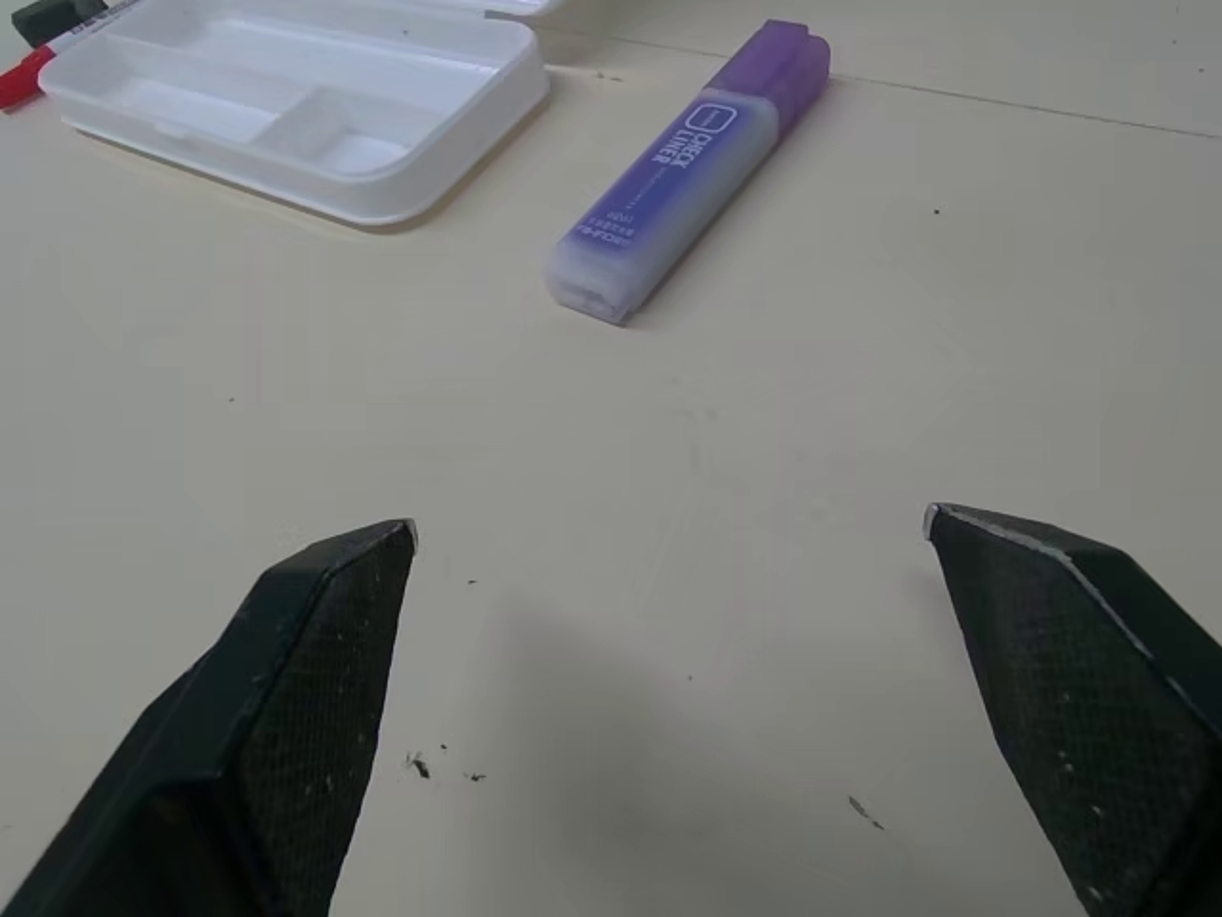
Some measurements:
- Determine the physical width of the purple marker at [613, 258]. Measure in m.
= 0.025
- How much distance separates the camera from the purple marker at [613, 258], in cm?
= 18.0
